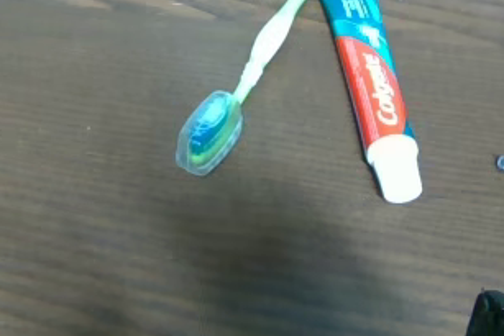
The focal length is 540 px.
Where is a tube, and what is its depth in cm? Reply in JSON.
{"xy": [350, 5], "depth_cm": 29.3}
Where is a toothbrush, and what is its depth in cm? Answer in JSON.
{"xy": [210, 131], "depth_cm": 23.4}
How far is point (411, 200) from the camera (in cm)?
23.5
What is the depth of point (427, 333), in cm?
20.1
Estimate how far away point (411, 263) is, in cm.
21.8
